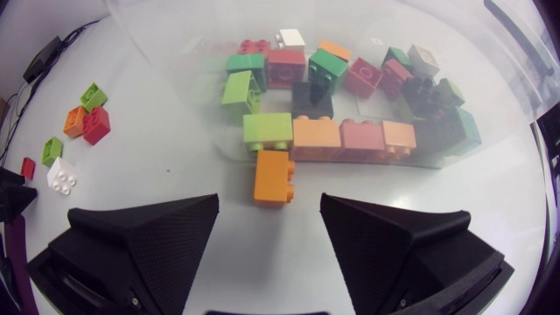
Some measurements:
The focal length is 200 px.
How far is pixel (437, 146) from me, looking through this camera? Report lengths in m.
Somewhere near 0.104 m.
Seen from the camera, which is farther off, pixel (384, 87) or pixel (331, 284)?
Looks like pixel (331, 284).
What's farther from the viewpoint: pixel (108, 150) or pixel (131, 94)?
That would be pixel (131, 94).
Tell me the distance from the viewpoint to pixel (218, 183). Report lengths in m.
Close to 0.146 m.
Tell me how far into the scene pixel (424, 160) sits, measured from the camera. Report lengths in m.
The depth is 0.131 m.
what's the real distance pixel (384, 87) to pixel (424, 160)
Report lengths in m.
About 0.114 m, straight-line.
